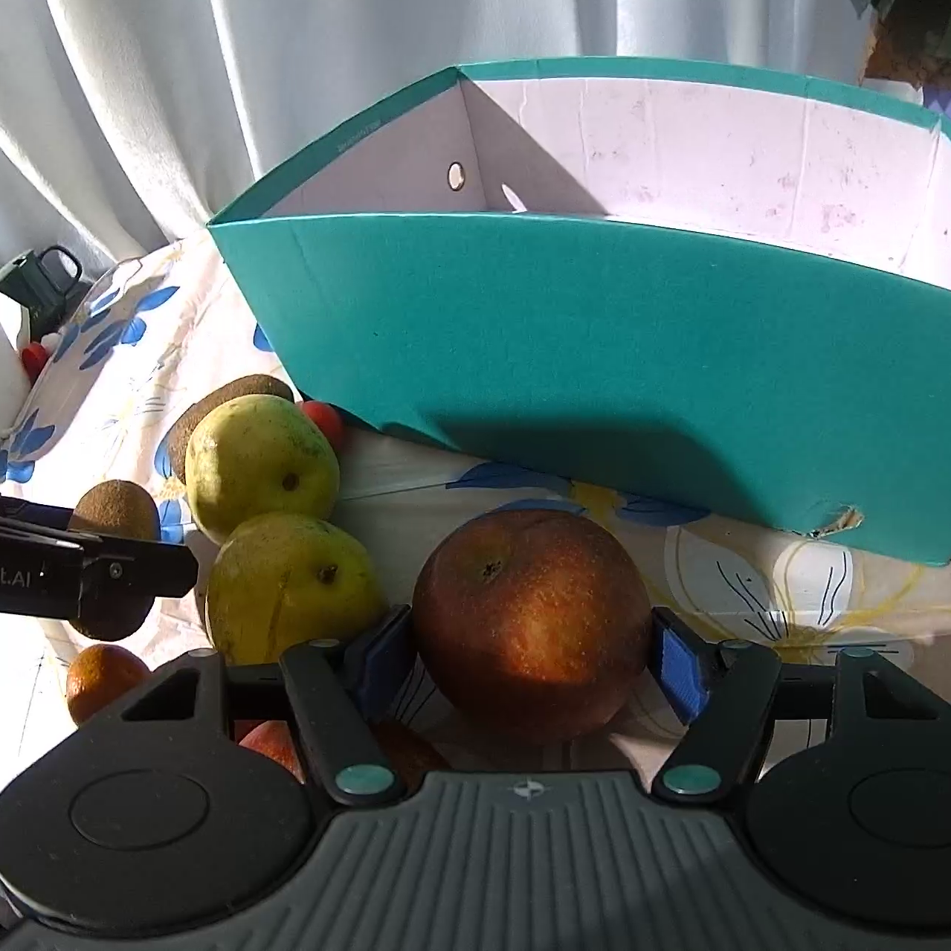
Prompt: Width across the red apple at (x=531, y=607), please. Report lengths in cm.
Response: 5.3 cm

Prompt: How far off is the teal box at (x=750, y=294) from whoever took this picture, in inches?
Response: 4.5 in

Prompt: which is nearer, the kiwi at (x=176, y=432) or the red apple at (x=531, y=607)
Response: The red apple

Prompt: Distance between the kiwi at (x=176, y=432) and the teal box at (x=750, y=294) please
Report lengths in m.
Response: 0.240 m

